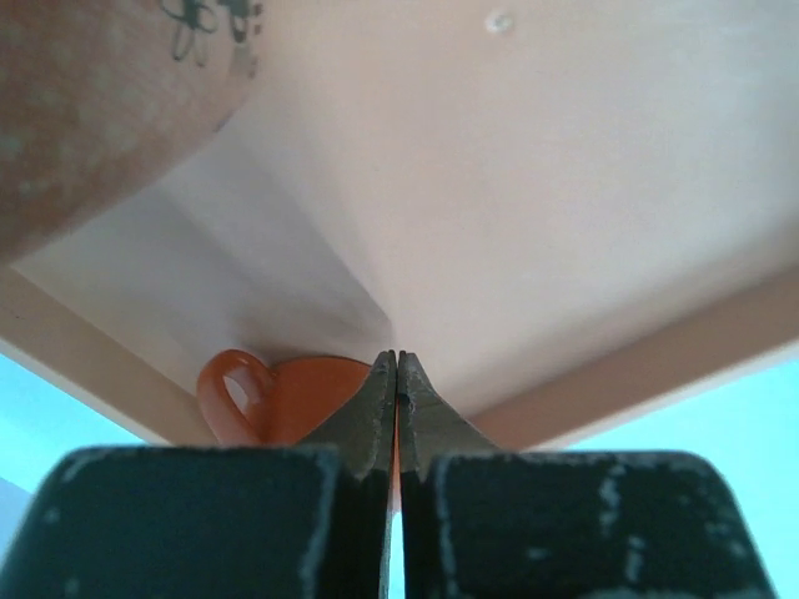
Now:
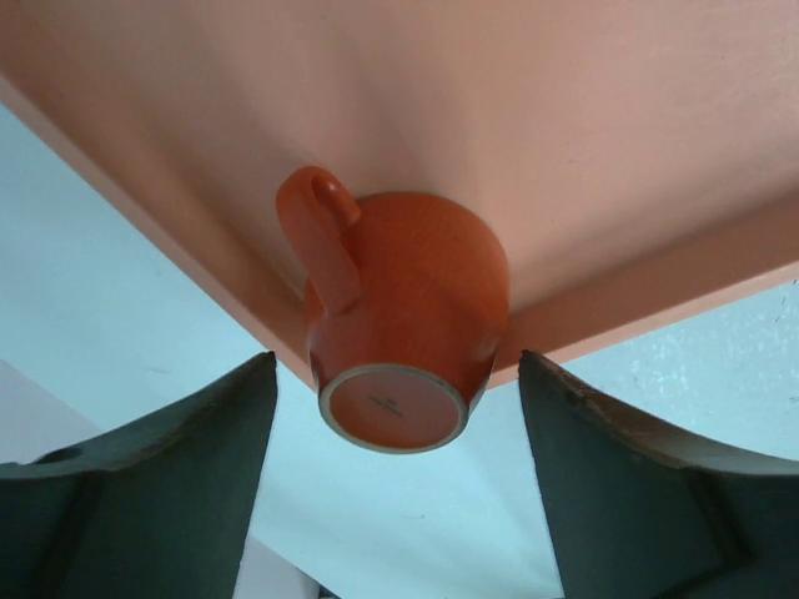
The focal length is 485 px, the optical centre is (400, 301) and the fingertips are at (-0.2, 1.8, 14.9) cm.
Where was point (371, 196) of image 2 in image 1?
[287, 360]
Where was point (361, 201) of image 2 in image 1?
[278, 366]
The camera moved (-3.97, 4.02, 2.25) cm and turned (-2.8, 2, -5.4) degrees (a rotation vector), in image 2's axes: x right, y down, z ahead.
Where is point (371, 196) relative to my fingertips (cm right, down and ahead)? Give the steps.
Same point in image 1: (287, 360)
Lens distortion: small
With the camera's turn undone = (287, 360) rotated by (2.8, -2, 5.4) degrees = (266, 325)
Shift in y = 325 − 196 = 129 px
Pixels from centre = 325 − 301 = 24 px
Depth = (focal length × move down − pixels from centre × move ahead) ÷ shift = (485 × 4.02 − 24 × 2.25) ÷ 129 = (1949.7 − 54) ÷ 129 = 1895.7 ÷ 129 = 14.7 cm
Right of the camera = (x − centre x) × depth ÷ focal length = (371 − 400) × 14.7 ÷ 485 = -0.9 cm
Down from the camera = (y − centre y) × depth ÷ focal length = (196 − 301) × 14.7 ÷ 485 = -3.2 cm
Offset = (right, down, depth) − fingertips = (-0.9, -3.2, 14.7) − (-0.2, 1.8, 14.9) = (-0.7, -5.0, -0.2) cm
If I closed now, would that point be between the fingertips? no
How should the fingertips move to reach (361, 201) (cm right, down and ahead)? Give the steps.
Same point in image 1: (278, 366)
Lens distortion: small
With the camera's turn undone = (278, 366) rotated by (2.8, -2, 5.4) degrees = (256, 330)
Shift in y = 330 − 201 = 129 px
Pixels from centre = 330 − 301 = 29 px
Depth = (focal length × move down − pixels from centre × move ahead) ÷ shift = (485 × 4.02 − 29 × 2.25) ÷ 129 = (1949.7 − 65.25) ÷ 129 = 1884.45 ÷ 129 = 14.6 cm
Right of the camera = (x − centre x) × depth ÷ focal length = (361 − 400) × 14.6 ÷ 485 = -1.2 cm
Down from the camera = (y − centre y) × depth ÷ focal length = (201 − 301) × 14.6 ÷ 485 = -3.0 cm
Offset = (right, down, depth) − fingertips = (-1.2, -3.0, 14.6) − (-0.2, 1.8, 14.9) = (-1.0, -4.8, -0.3) cm
If I closed now, would that point be between the fingertips? no
